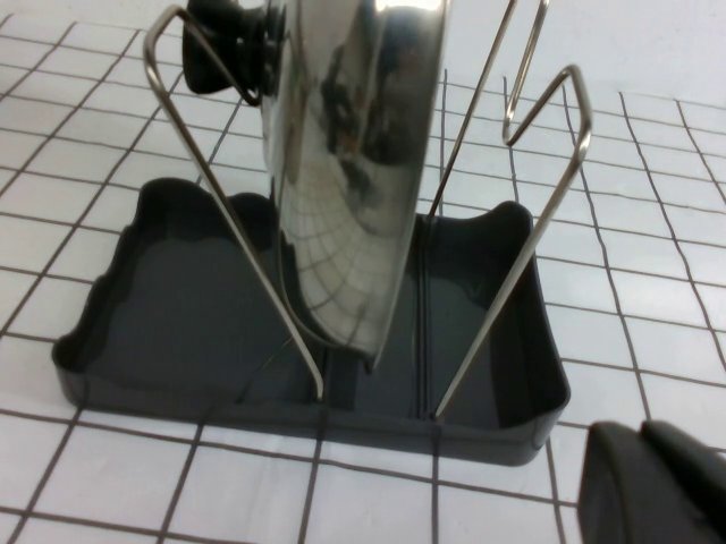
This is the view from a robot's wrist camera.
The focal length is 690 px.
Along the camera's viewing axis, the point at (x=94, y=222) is 367 millimetres out.
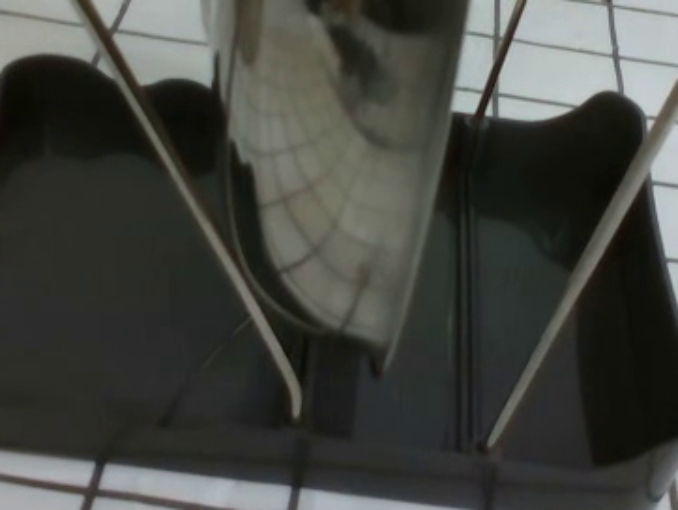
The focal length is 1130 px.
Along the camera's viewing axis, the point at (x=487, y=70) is 434 millimetres out.
